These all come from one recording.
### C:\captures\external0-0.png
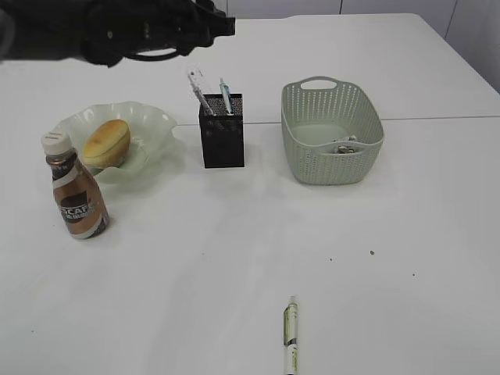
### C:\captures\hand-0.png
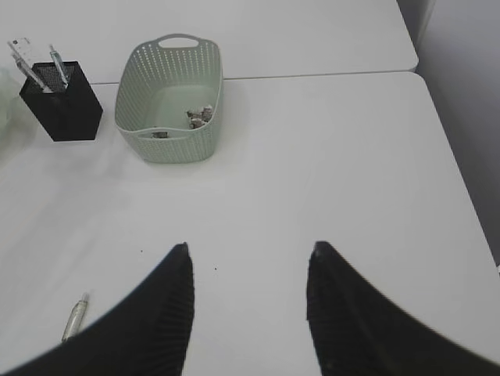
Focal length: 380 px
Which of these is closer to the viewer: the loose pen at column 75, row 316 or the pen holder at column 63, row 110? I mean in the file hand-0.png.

the loose pen

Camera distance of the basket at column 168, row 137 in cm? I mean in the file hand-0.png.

54.9 centimeters

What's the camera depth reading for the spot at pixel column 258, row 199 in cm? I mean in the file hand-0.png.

57.1 centimeters

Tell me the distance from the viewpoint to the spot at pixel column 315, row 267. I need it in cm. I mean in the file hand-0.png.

10.3 centimeters

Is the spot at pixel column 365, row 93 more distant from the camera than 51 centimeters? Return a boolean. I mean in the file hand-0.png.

true

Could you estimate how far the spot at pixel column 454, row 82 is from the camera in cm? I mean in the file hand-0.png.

70.9 centimeters

